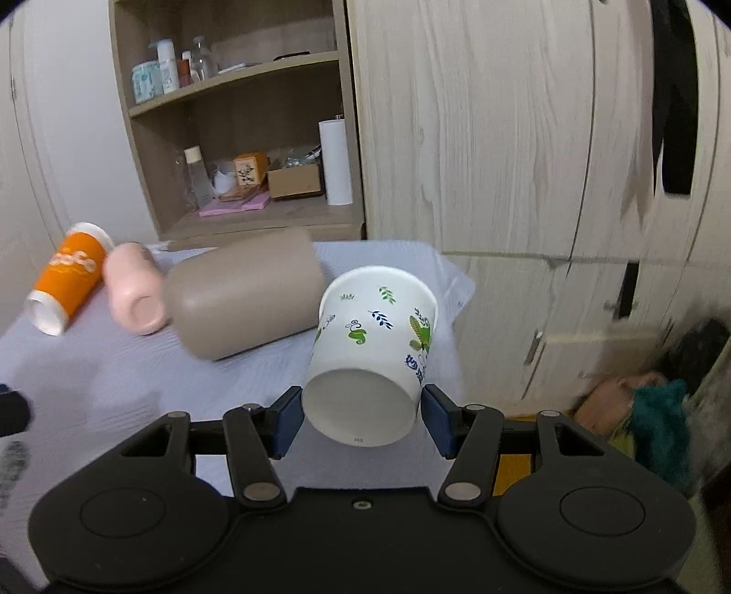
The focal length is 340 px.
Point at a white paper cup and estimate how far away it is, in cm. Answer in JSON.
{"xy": [379, 314], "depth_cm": 14.3}
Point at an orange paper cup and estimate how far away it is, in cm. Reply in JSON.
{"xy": [72, 273], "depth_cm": 28.2}
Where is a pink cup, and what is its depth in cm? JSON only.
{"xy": [133, 279], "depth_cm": 23.2}
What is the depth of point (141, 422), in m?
0.188
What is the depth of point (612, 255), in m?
0.522
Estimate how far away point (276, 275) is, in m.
0.204
